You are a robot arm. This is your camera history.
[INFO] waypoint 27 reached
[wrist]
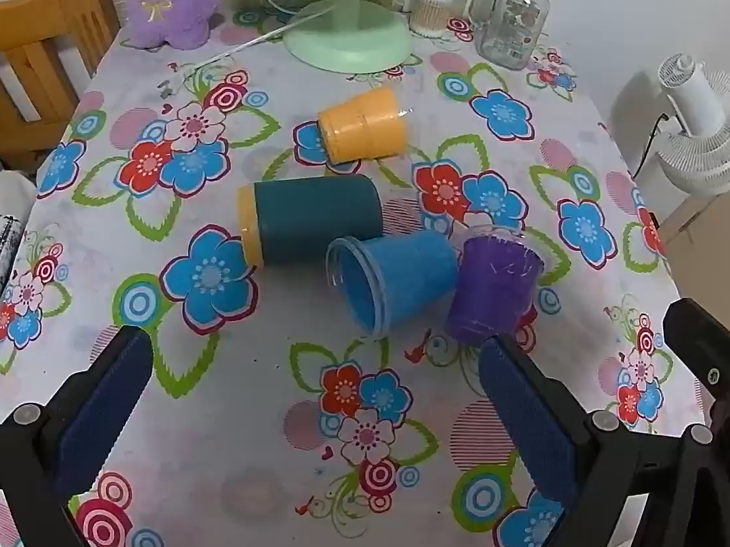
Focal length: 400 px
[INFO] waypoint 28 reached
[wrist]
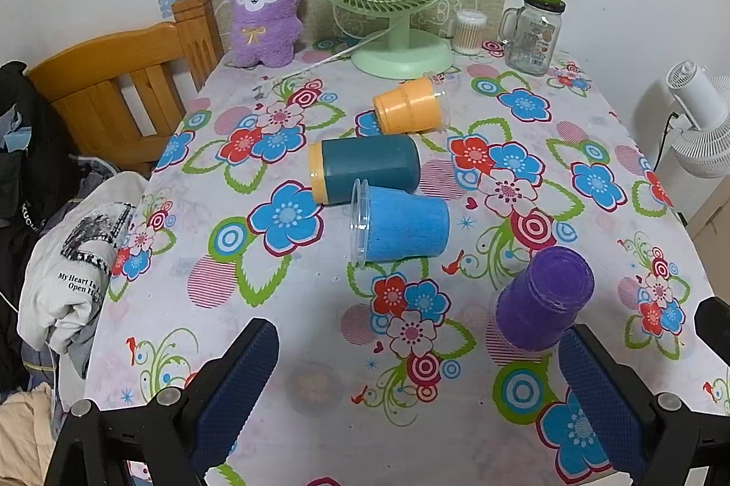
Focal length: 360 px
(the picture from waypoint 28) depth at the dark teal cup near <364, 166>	34.0 cm
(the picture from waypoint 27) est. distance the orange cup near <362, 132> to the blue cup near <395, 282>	15.1 cm
